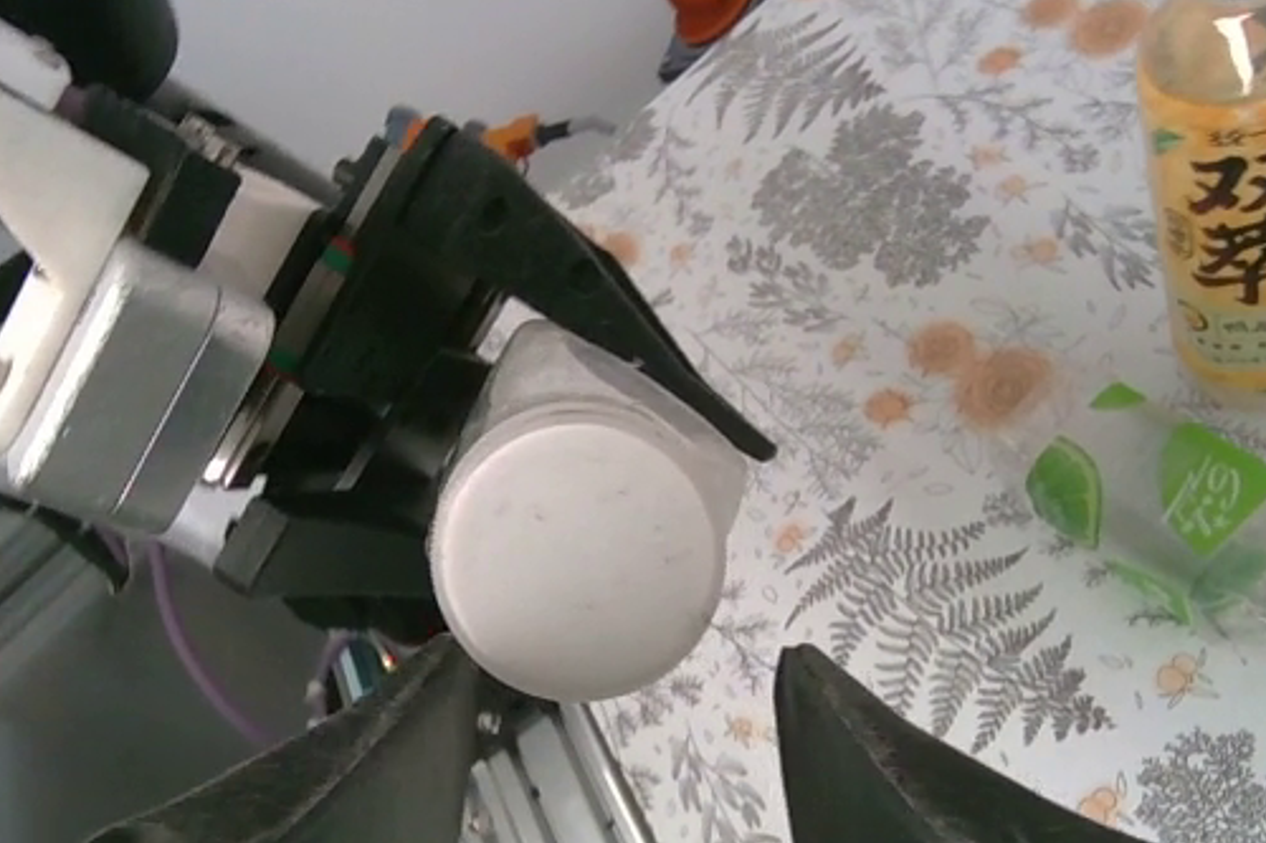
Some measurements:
1. Nudge the white cap at (576, 548) a little leftward in the picture: are the slim bottle at (1264, 51) and the white cap at (576, 548) then closer together or further apart?
further apart
2. Relative to the slim bottle at (1264, 51), does the white cap at (576, 548) belong to the foreground or the background of the shot?
the foreground
3. In a depth map where nearer surfaces are rendered brighter, which of the slim bottle at (1264, 51) or the white cap at (576, 548) would appear darker?
the slim bottle
4. In a y-up frame laid over the photo, is the y component of the offset vector from the white cap at (576, 548) toward the slim bottle at (1264, 51) negative or positive?
positive
5. If a crop box centered on the white cap at (576, 548) were slid until it was centered on the slim bottle at (1264, 51), would it slide left or right?
right
